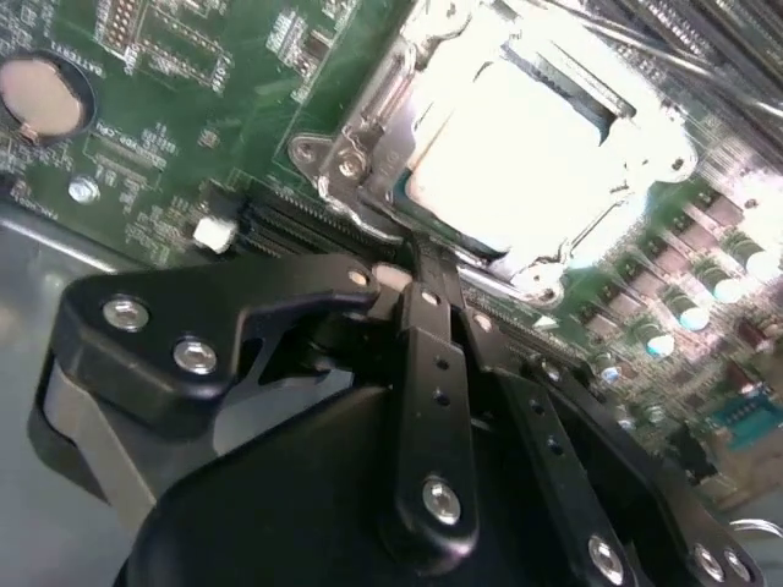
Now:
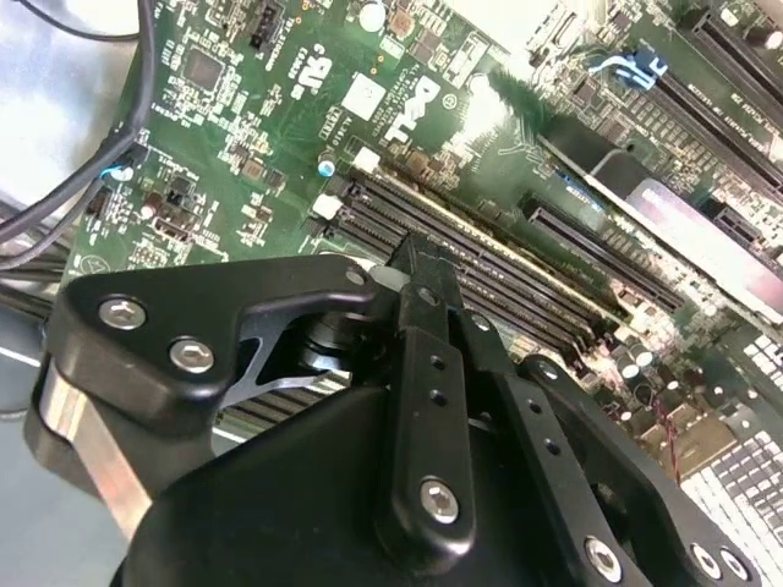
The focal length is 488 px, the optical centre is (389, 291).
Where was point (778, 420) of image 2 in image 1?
out of view
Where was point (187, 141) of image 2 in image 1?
out of view
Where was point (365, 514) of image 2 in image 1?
on the gripper
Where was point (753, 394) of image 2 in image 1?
out of view
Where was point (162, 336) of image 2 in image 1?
on the gripper
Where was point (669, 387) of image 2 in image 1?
out of view
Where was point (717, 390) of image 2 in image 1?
out of view
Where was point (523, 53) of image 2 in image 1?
out of view
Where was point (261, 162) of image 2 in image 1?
out of view
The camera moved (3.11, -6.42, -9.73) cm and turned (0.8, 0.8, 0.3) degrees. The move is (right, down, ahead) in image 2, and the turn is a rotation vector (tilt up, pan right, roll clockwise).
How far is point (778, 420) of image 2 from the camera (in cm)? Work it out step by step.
Same point in image 1: out of view, so can't triangulate
Estimated depth ≈ 22.1 cm
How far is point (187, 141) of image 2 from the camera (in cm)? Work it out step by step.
Same point in image 1: out of view, so can't triangulate
Estimated depth ≈ 18.4 cm
